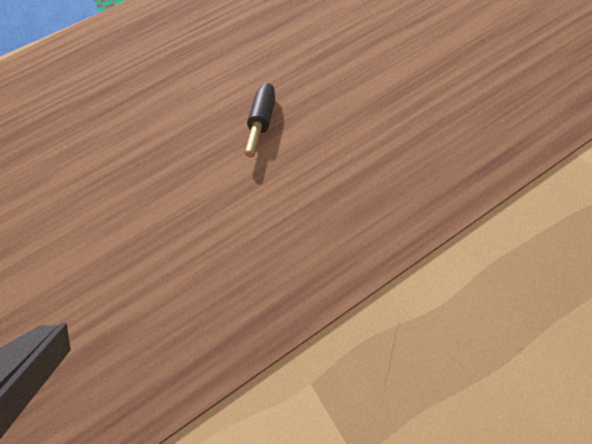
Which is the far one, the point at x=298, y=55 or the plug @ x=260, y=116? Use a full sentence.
In this photo, of the point at x=298, y=55 and the plug @ x=260, y=116, the more distant one is the point at x=298, y=55.

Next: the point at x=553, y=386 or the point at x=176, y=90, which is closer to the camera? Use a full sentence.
From the camera's viewpoint, the closer of the point at x=553, y=386 and the point at x=176, y=90 is the point at x=553, y=386.

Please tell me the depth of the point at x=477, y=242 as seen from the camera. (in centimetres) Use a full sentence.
Looking through the camera, the point at x=477, y=242 is about 15.6 cm away.

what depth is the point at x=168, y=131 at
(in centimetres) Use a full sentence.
From the lens, the point at x=168, y=131 is about 22.8 cm away.

